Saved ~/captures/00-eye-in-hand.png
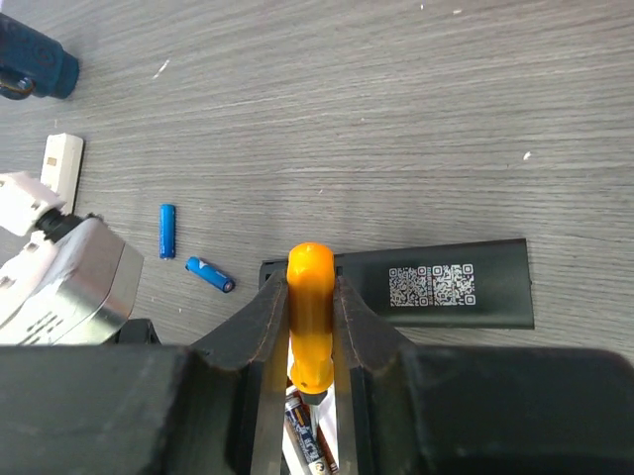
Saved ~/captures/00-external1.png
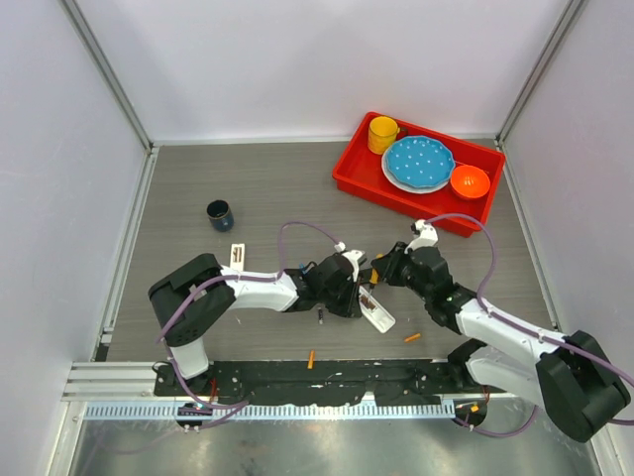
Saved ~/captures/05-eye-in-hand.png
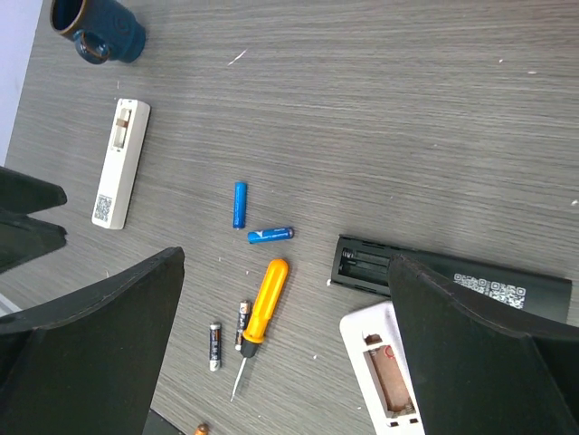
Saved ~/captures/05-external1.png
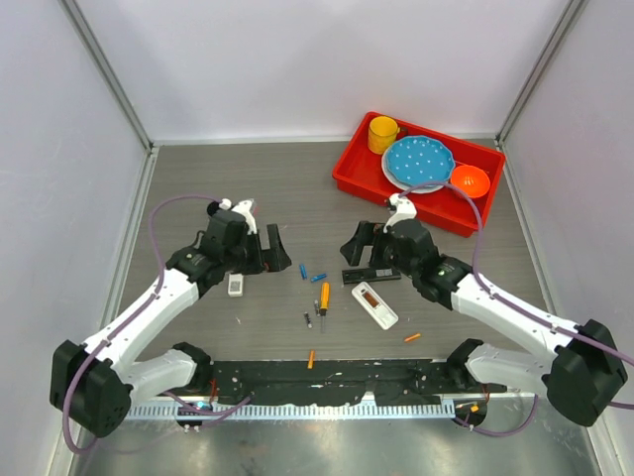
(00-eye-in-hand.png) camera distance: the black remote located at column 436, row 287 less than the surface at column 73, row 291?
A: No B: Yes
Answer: A
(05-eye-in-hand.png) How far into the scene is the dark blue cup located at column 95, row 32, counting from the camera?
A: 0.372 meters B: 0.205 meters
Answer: A
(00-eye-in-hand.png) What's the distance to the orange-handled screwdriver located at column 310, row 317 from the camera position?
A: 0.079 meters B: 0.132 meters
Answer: B
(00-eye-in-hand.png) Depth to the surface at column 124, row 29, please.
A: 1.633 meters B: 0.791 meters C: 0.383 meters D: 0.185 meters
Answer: C
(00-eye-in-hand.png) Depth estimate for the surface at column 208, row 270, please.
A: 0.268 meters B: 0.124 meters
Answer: A
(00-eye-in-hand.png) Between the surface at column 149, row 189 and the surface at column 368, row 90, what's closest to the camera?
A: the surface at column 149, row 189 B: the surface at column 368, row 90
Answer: B
